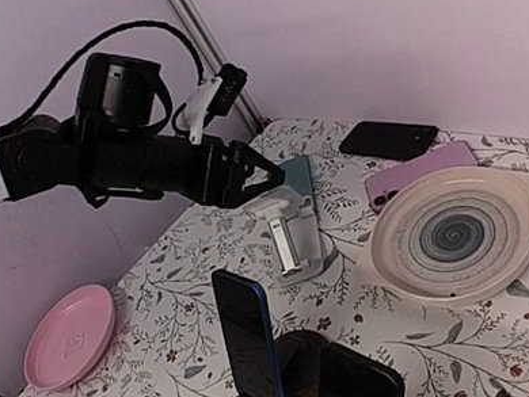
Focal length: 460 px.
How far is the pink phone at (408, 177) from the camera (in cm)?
60.2
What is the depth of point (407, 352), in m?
0.41
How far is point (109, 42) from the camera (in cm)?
72.0
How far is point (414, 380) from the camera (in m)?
0.39
